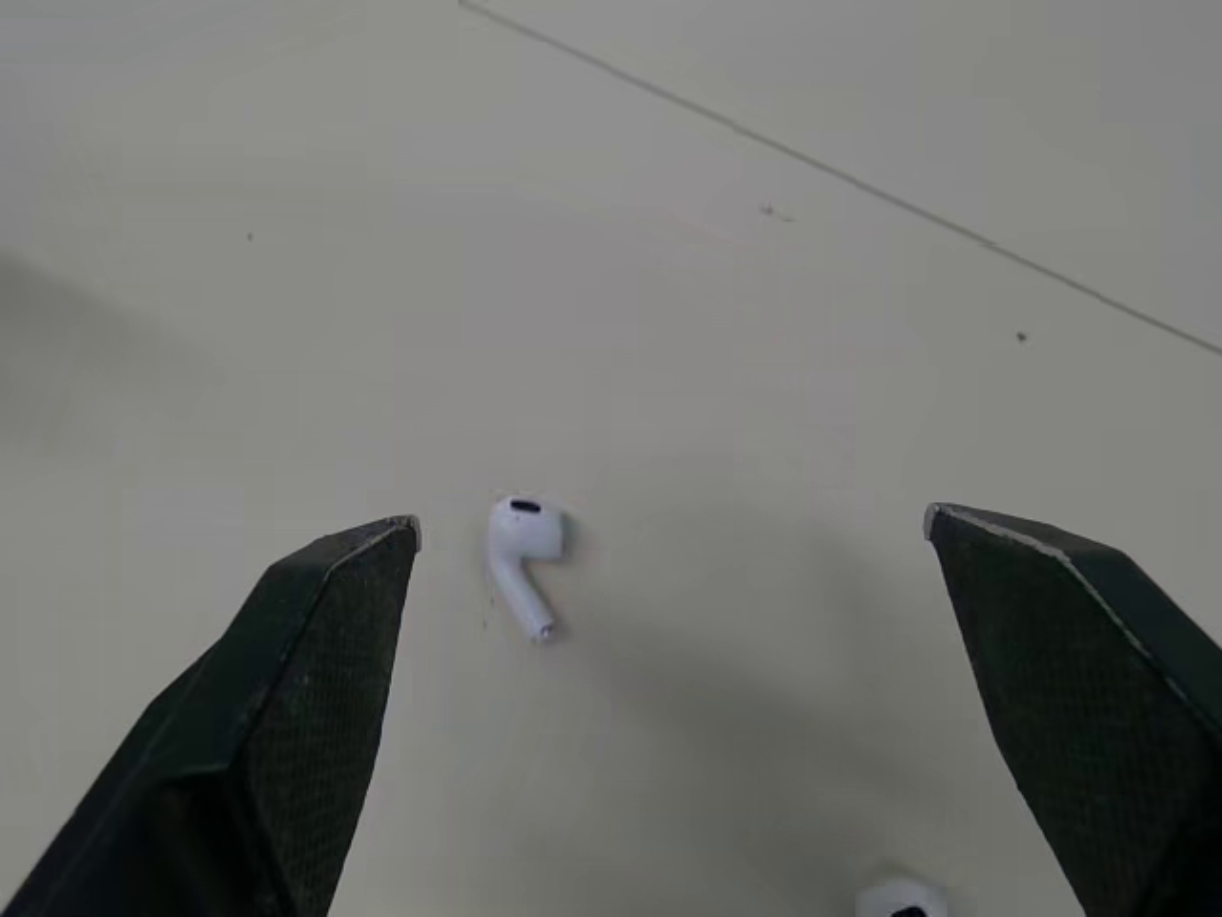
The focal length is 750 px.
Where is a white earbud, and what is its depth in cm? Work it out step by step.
Pixel: (520, 558)
Edges: (515, 617), (532, 500)
Size in pixels = √((532 - 515)² + (617 - 500)²) = 118 px
Physical size ≈ 2.7 cm
Depth = focal length × physical size / size in pixels = 750 × 2.7 / 118 = 17.2 cm
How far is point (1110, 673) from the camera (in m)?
0.065
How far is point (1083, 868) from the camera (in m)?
0.069
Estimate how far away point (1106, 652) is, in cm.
6.6
